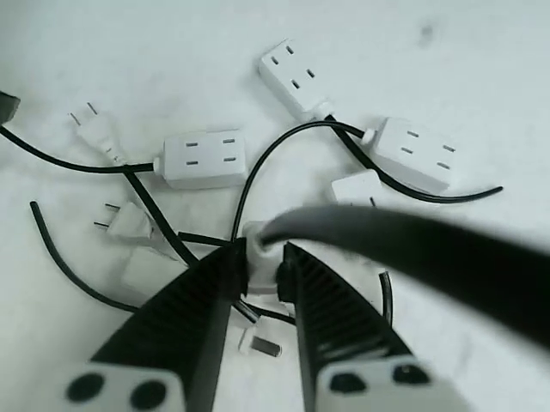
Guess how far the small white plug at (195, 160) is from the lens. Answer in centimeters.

23.6

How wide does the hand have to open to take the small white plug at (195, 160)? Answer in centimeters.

3.4

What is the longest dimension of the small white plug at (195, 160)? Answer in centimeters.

5.7

